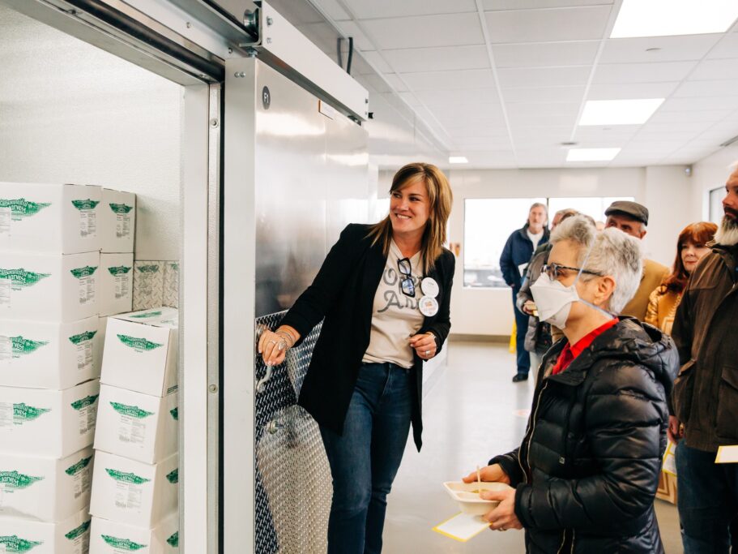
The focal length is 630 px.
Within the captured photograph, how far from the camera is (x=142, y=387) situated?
7.29 ft

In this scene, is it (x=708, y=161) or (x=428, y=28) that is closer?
(x=428, y=28)

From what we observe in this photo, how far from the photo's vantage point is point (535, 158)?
897cm

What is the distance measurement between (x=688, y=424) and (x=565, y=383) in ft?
3.66

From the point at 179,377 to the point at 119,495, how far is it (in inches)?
23.7

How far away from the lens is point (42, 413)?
224 centimetres

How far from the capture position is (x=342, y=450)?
211 centimetres

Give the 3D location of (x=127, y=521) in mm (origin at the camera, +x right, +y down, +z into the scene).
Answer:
(-868, 880, 2244)

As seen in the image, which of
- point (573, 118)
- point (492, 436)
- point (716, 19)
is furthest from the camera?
point (573, 118)

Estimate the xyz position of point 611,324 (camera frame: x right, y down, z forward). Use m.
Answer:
(0.57, 0.11, 1.48)

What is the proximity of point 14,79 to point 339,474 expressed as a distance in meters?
2.15

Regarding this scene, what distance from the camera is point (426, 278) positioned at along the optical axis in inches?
90.1

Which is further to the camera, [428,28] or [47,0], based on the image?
[428,28]

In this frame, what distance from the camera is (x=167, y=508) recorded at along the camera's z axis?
2.30m

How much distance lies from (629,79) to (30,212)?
14.1 ft

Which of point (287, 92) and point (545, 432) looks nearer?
point (545, 432)

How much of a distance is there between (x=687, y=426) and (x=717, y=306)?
0.43 m

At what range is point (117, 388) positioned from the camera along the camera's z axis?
2.27m

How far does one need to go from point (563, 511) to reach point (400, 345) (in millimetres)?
1000

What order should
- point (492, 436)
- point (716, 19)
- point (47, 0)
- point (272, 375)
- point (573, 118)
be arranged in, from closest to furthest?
point (47, 0) → point (272, 375) → point (716, 19) → point (492, 436) → point (573, 118)

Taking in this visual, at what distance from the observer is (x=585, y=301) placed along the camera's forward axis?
4.83 feet

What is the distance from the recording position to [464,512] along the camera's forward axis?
4.85 feet

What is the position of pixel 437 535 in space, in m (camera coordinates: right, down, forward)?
(0.34, 1.29, 3.14)
